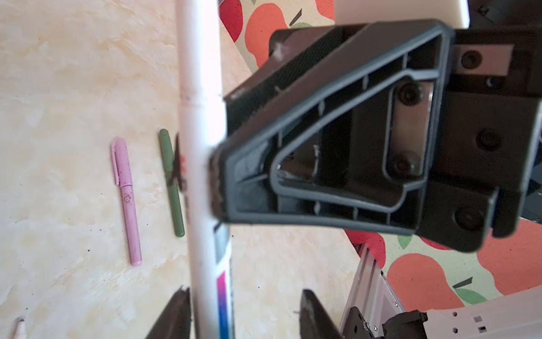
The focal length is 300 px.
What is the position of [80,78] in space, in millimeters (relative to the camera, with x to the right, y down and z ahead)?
(-238, -106, 343)

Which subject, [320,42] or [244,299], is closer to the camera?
[320,42]

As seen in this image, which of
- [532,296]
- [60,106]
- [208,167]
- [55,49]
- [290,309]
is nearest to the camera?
[208,167]

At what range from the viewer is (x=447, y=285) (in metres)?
0.744

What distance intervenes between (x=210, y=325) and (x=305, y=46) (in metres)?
0.081

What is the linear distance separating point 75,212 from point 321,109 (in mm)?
296

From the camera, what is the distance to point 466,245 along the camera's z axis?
10.5cm

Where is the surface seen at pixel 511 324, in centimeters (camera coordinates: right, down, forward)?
(26.3, 15.6, 37.9)

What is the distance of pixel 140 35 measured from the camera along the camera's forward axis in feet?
1.515

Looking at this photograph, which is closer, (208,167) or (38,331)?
(208,167)

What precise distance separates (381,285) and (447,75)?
2.411ft

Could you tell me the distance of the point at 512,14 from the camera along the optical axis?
139 mm

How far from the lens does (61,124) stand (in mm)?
303

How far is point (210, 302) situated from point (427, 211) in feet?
0.261

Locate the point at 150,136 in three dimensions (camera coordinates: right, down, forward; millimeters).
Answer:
(-167, -43, 394)

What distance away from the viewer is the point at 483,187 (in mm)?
103

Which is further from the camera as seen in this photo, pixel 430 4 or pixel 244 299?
pixel 244 299

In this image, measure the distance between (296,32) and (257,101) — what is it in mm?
52

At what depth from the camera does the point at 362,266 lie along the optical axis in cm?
73.0

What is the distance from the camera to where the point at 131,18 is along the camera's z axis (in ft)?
1.516

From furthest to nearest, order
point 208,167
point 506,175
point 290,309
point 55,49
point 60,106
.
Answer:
1. point 290,309
2. point 55,49
3. point 60,106
4. point 506,175
5. point 208,167

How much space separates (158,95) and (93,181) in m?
0.176

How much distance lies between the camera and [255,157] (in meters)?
0.067
